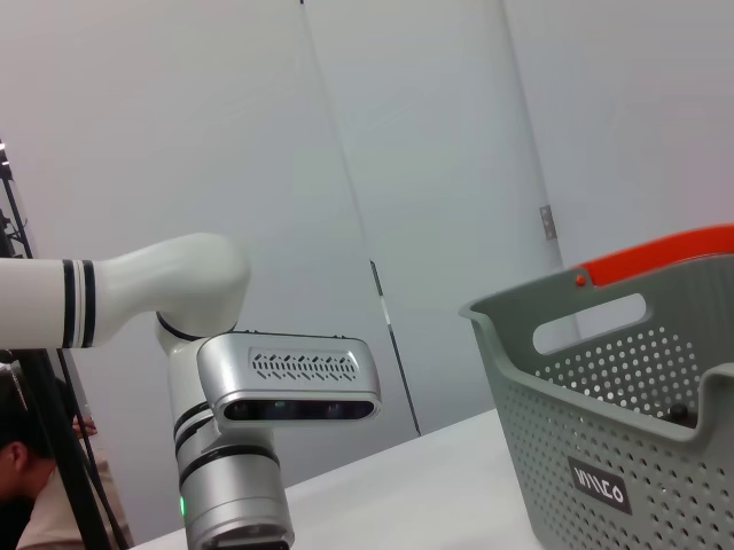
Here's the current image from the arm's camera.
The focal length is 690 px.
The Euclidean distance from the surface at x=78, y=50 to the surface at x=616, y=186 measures 67.4 centimetres.
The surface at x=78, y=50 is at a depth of 88.0 centimetres.
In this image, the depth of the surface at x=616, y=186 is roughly 78.4 centimetres.
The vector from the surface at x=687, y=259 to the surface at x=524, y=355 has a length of 16.9 centimetres.
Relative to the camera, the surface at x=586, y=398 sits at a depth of 39.1 centimetres.
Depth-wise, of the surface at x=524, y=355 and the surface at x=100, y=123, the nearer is the surface at x=524, y=355.
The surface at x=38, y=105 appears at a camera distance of 88.3 centimetres.
